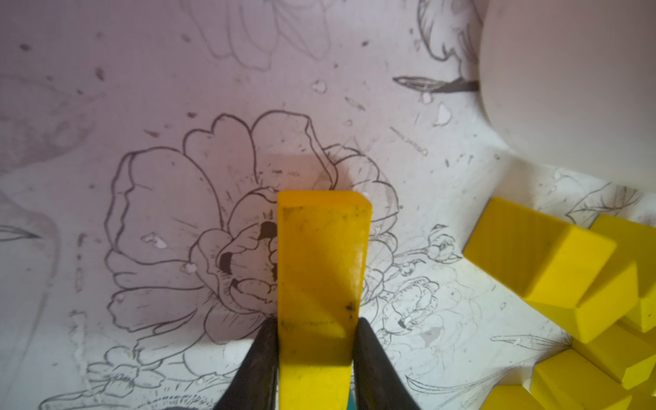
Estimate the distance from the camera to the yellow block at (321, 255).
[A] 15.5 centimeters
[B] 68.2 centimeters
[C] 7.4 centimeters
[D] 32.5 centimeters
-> [C] 7.4 centimeters
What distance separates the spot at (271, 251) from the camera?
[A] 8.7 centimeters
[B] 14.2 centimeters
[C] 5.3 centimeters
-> [A] 8.7 centimeters
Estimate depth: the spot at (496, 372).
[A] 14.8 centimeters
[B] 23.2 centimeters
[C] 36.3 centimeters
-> [A] 14.8 centimeters
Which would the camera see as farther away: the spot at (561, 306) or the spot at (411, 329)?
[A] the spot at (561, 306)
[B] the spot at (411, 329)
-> [B] the spot at (411, 329)
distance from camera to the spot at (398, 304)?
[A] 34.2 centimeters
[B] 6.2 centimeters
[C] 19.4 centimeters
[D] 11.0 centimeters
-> [D] 11.0 centimeters
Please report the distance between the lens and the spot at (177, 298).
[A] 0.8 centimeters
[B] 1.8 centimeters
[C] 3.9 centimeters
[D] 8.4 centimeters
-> [D] 8.4 centimeters
